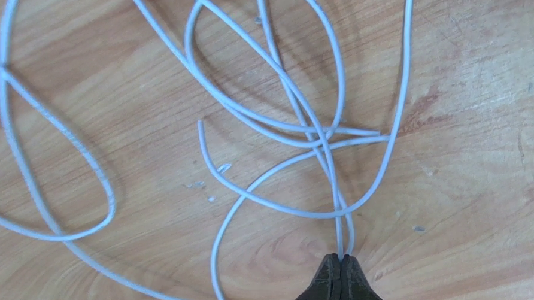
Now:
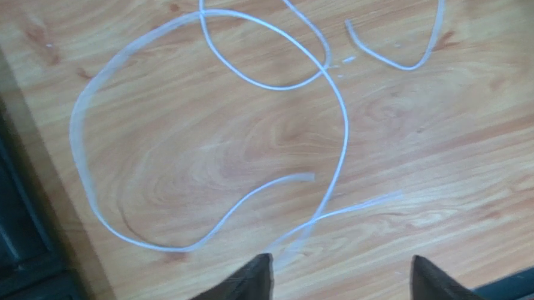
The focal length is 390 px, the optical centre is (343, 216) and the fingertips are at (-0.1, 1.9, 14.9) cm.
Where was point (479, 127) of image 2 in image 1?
[494, 266]
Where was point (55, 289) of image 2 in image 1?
out of view
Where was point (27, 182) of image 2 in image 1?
out of view
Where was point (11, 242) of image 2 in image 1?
out of view
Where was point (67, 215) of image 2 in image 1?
out of view
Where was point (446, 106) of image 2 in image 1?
[427, 235]
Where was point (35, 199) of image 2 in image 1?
out of view
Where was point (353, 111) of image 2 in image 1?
[250, 252]
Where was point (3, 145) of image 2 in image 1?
out of view
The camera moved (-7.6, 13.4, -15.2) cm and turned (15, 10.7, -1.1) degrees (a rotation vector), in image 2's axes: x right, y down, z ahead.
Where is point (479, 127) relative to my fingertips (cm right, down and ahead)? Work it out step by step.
Same point in image 1: (494, 266)
Lens distortion: small
With the camera's turn undone = (494, 266) rotated by (-15, -10.7, 1.1) degrees = (420, 373)
Shift in y = 373 - 127 = 246 px
Pixels from centre = 373 - 216 = 157 px
Depth = (focal length · move down - pixels from centre · move ahead) / shift = (390 · 13.4 - 157 · (-15.2)) / 246 = (5226 - (-2386.4)) / 246 = 7612.4 / 246 = 30.9 cm
Right of the camera ≈ 10.9 cm
Down from the camera ≈ -7.2 cm
Offset = (right, down, depth) - fingertips = (10.9, -7.2, 30.9) - (-0.1, 1.9, 14.9) = (11.0, -9.1, 16.0) cm
Would closing now pinch that exact spot? no
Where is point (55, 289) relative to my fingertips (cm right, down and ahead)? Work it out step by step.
Same point in image 1: out of view, so can't triangulate
Depth by eye ≈ 25.6 cm
Right of the camera ≈ -19.2 cm
Down from the camera ≈ 4.8 cm
Offset = (right, down, depth) - fingertips = (-19.2, 4.8, 25.6) - (-0.1, 1.9, 14.9) = (-19.1, 2.9, 10.7) cm
Would closing now pinch that exact spot? no
